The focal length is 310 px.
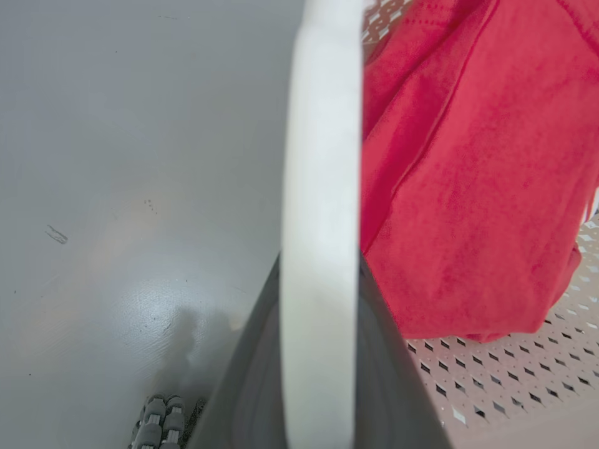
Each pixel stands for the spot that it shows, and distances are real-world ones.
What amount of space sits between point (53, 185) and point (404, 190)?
36.0cm

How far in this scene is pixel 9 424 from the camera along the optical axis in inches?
13.94

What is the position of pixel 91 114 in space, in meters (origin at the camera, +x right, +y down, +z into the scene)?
(-0.214, -0.113, 0.312)

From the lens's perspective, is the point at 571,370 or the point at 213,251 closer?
the point at 571,370

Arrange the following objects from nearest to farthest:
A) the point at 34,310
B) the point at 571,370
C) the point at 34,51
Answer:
the point at 571,370 → the point at 34,51 → the point at 34,310

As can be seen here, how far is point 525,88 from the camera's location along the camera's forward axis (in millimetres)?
106

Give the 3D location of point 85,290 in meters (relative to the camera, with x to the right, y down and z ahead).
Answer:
(-0.241, 0.075, 0.348)

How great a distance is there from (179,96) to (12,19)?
16.3 cm

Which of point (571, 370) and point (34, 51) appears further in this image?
point (34, 51)

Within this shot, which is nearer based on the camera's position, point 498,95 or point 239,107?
point 498,95

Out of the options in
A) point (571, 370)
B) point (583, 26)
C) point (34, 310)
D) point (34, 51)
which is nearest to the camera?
point (583, 26)

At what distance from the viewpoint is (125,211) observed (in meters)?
0.34

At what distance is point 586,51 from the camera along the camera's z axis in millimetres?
103

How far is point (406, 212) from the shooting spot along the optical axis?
113mm

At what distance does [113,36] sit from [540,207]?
0.39 metres

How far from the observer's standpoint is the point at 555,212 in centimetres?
11.7

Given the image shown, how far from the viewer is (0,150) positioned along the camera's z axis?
296 millimetres

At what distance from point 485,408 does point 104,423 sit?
0.44 meters

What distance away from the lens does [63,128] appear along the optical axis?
308mm

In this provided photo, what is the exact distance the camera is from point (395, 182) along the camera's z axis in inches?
4.30

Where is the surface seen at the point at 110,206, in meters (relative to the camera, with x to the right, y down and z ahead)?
(-0.207, -0.020, 0.337)

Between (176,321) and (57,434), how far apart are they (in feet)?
0.67

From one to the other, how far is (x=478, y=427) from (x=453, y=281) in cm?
8.7
